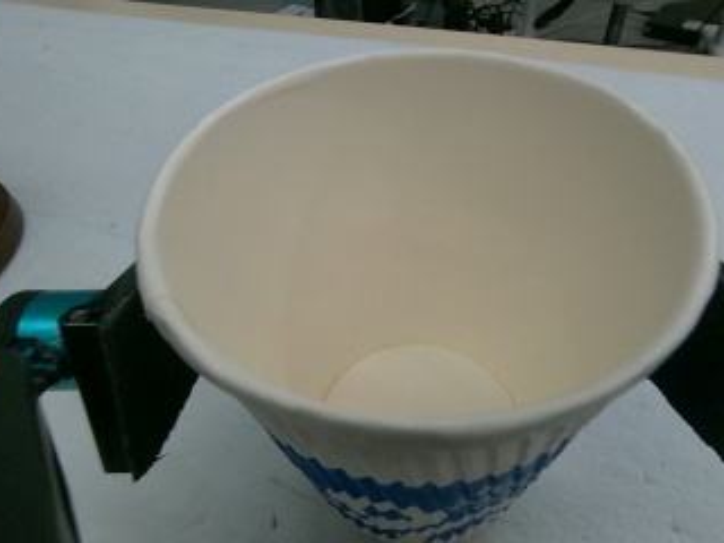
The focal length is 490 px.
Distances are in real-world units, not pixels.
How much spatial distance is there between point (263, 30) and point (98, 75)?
0.114 metres

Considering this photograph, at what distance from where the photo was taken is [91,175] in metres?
0.239

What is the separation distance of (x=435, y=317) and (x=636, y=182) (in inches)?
2.41

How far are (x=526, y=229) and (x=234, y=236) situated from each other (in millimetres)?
55

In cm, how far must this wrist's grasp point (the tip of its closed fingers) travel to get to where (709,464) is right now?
9.3

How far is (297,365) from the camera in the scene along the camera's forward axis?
0.105 meters

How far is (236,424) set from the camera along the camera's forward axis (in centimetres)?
14.5

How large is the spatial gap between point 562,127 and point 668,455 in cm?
9.9

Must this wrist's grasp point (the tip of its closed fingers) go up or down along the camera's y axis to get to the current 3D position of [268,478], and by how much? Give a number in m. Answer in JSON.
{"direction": "down", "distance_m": 0.050}

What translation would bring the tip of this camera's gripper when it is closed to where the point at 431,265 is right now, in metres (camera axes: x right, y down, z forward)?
(0.004, -0.008, -0.001)

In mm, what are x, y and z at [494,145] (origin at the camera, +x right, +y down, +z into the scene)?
(25, -23, 91)

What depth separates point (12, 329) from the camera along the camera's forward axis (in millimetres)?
73

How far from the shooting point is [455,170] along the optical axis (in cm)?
9.6

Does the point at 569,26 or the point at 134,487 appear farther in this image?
the point at 569,26

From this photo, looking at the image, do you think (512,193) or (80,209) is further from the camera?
(80,209)

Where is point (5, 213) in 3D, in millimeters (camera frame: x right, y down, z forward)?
(-147, -24, 205)

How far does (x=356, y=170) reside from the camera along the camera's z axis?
94 mm

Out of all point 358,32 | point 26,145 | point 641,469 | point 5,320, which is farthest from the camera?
point 358,32

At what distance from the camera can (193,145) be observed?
0.073 m

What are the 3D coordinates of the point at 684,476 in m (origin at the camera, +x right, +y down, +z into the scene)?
(0.084, 0.053, 0.125)

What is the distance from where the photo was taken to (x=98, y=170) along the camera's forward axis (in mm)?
242

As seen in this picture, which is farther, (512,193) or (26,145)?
(26,145)

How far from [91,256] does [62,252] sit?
1.4cm

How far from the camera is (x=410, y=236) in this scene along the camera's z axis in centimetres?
10.5

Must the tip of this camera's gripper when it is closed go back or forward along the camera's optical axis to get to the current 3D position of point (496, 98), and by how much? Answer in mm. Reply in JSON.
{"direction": "back", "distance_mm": 26}

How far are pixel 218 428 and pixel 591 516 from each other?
4.05 inches

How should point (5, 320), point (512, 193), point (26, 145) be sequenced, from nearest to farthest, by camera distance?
1. point (5, 320)
2. point (512, 193)
3. point (26, 145)
